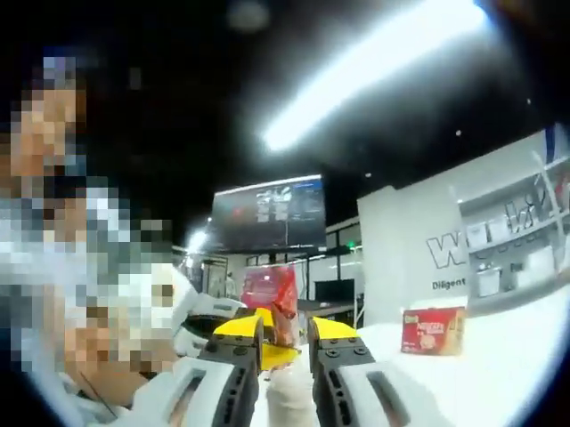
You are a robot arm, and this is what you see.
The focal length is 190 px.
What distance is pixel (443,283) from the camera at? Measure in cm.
186
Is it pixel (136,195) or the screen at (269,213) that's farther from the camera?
pixel (136,195)
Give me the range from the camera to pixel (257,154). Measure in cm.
226
